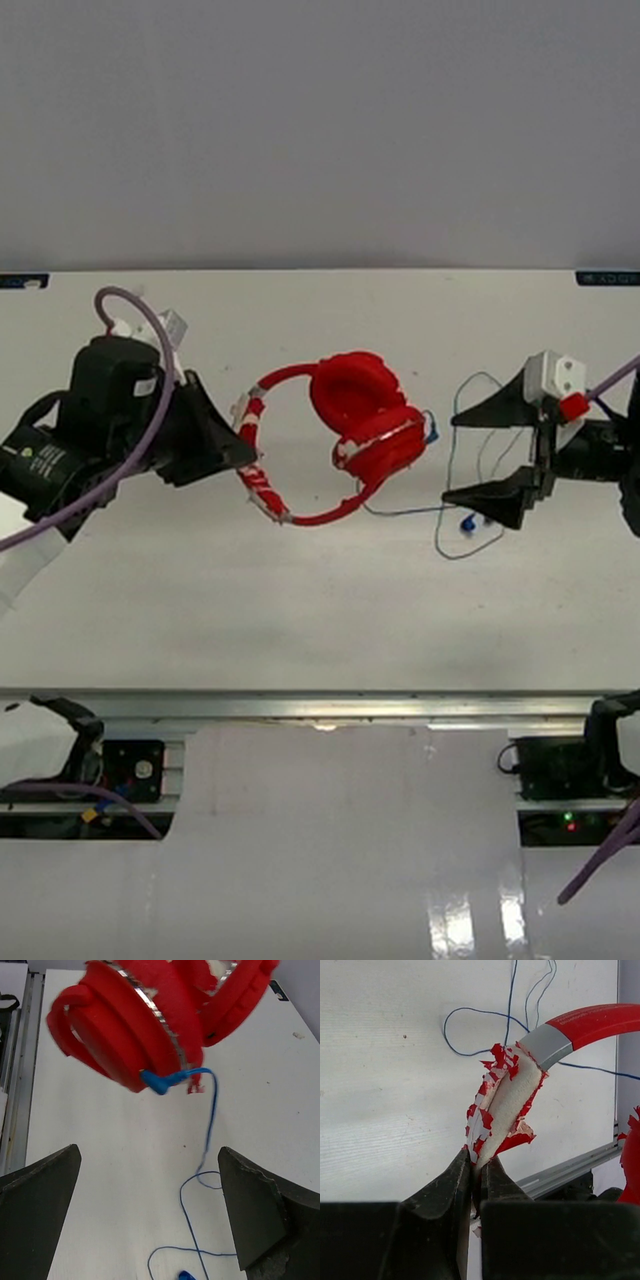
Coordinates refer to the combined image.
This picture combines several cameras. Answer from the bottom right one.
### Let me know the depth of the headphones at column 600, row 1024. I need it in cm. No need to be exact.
10

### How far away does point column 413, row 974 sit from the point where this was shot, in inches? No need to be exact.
14

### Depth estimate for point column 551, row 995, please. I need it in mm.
518

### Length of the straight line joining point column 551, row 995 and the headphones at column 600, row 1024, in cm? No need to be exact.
47

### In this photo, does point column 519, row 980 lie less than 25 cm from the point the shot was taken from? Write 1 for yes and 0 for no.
0

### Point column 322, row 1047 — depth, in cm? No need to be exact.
31

